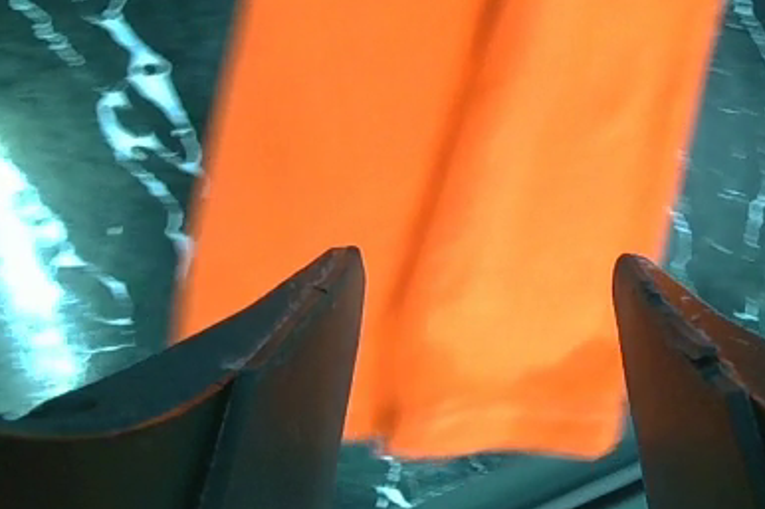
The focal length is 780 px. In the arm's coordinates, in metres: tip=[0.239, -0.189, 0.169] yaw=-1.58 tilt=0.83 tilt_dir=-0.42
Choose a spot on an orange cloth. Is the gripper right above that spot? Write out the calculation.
Orange cloth: at (476, 34)
Where the gripper would land: (326, 171)
Gap right in the image ~ 0.060 m
Gap up in the image ~ 0.053 m
Image right, in the arm's axes = (cos(yaw), sin(yaw)) = (cos(-1.58), sin(-1.58)) = (-0.009, -1.000)
Image up, in the arm's axes = (-sin(yaw), cos(yaw)) = (1.000, -0.009)
Move = gap right * image right + gap up * image up = 0.060 * (-0.009, -1.000) + 0.053 * (1.000, -0.009) = (0.052, -0.060) m
Target = tip + move = (0.239, -0.189) + (0.052, -0.060) = (0.291, -0.249) m
Distance to move = sqrt(0.052**2 + (-0.060)**2) = 0.079 m
Lined up (within 0.02 m)? 0.079 >= 0.02, so no
